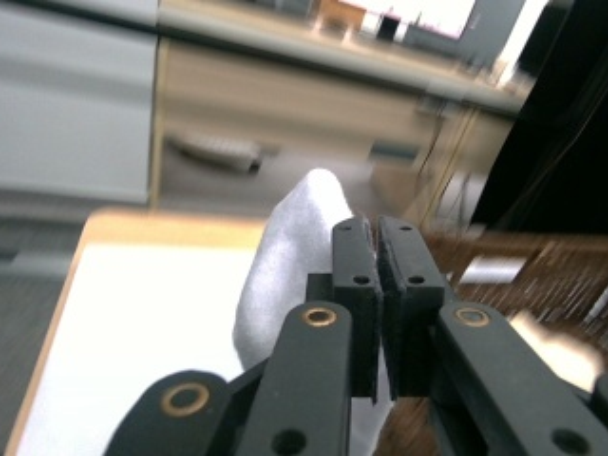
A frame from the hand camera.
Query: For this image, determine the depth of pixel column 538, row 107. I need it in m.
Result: 1.413 meters
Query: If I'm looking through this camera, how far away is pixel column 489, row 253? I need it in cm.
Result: 40.2 centimeters
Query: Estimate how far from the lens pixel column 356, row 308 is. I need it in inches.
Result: 3.2 inches
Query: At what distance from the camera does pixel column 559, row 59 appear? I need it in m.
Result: 1.328 meters
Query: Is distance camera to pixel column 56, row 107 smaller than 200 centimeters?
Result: Yes
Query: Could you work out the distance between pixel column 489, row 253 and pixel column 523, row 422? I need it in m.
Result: 0.389 meters
